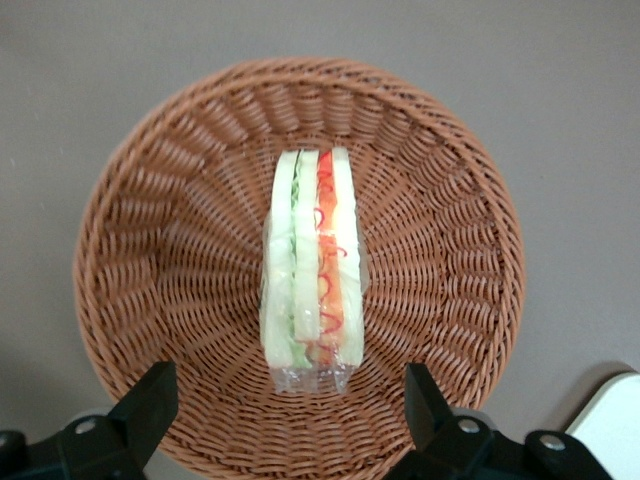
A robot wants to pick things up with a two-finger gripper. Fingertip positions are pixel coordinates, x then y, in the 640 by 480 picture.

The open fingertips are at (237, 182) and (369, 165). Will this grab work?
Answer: No

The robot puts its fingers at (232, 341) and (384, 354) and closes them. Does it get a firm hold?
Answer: Yes

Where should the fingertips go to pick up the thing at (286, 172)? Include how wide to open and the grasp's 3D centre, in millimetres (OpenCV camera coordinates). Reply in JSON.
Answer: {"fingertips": [[249, 297], [375, 287]], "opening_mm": 66, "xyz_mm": [-5, 25, 204]}

